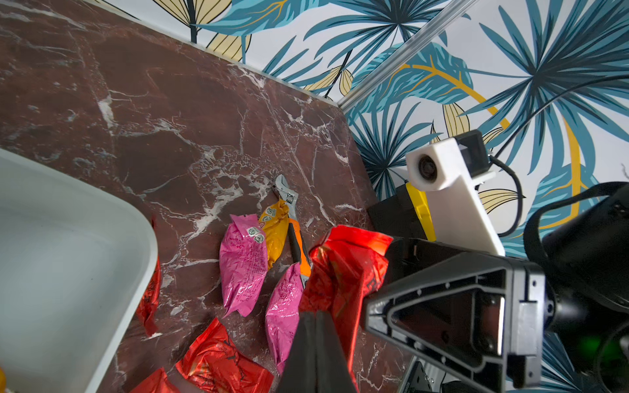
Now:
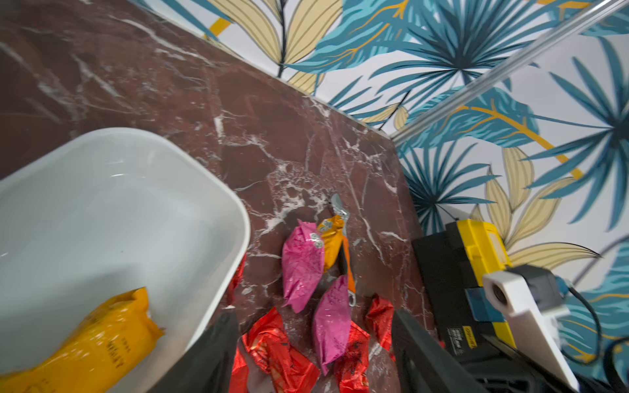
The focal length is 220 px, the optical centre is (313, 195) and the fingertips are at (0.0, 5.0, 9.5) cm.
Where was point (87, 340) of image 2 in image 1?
out of view
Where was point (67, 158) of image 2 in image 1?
out of view
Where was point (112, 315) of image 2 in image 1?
out of view
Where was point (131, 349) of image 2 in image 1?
out of view
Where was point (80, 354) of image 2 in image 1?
out of view
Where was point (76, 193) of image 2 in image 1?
out of view
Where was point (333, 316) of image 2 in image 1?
[287, 310]
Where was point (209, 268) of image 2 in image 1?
[113, 300]
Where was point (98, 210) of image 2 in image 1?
out of view
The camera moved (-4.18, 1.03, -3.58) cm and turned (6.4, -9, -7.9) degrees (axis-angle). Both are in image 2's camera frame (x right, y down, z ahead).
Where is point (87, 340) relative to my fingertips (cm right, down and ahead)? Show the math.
Same point in image 1: out of view, so can't triangulate
Depth ≈ 15.5 cm
Right of the camera ≈ -16.0 cm
Down from the camera ≈ 9.6 cm
Offset = (right, down, depth) - fingertips = (-16.0, 9.6, 15.5) - (0.0, 5.0, 9.5) = (-16.0, 4.6, 6.0) cm
Between the fingers? no
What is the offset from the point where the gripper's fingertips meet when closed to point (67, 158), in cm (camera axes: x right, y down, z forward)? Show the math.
Same point in image 1: out of view, so can't triangulate
Depth ≈ 17.2 cm
Right of the camera = (x - centre x) × depth / focal length = (67 - 313) × 17.2 / 220 = -19.2 cm
Down from the camera = (y - centre y) × depth / focal length = (158 - 195) × 17.2 / 220 = -2.9 cm
Offset = (right, down, depth) - fingertips = (-19.2, -2.9, 17.2) - (0.0, 5.0, 9.5) = (-19.2, -7.9, 7.7) cm
Between the fingers? no
